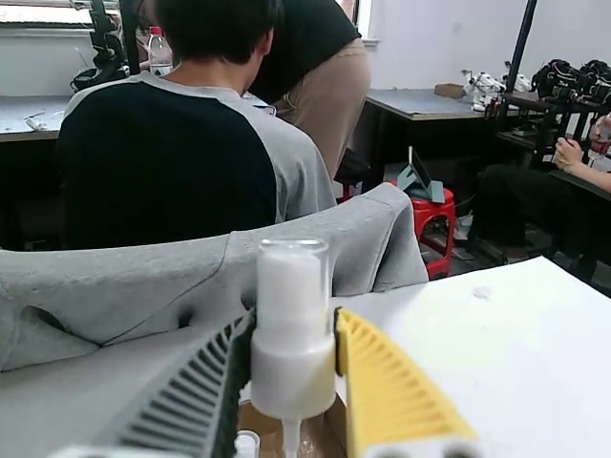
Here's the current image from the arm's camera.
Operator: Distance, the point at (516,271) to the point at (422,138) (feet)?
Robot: 4.9 ft or so.
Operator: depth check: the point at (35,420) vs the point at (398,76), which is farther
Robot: The point at (398,76) is further away.
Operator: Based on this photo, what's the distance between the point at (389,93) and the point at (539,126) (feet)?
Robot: Just about 2.7 ft.
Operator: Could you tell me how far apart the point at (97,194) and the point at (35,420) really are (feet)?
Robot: Close to 1.0 ft.
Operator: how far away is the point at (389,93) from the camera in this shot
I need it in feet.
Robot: The point at (389,93) sits about 7.5 ft away.
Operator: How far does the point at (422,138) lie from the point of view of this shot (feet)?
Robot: The point at (422,138) sits about 6.7 ft away.
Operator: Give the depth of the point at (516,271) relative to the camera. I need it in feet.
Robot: 2.1 ft.
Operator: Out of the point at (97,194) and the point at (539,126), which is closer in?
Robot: Looks like the point at (97,194).
